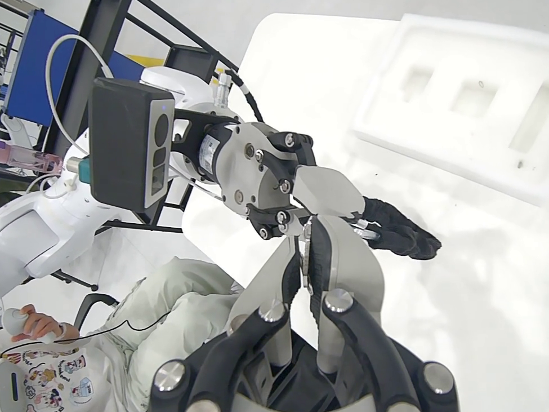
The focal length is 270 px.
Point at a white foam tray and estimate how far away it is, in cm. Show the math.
Location: (490, 105)
Edge pixels: (455, 173), (510, 27)
Size in pixels = sqrt((510 - 455)^2 + (173 - 27)^2) = 156 px
Physical size: about 21.2 cm
Distance = focal length * physical size / size in pixels = 270 * 21.2 / 156 = 36.7 cm
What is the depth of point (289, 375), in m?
0.865
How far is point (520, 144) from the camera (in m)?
0.338
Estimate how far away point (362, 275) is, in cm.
9.9
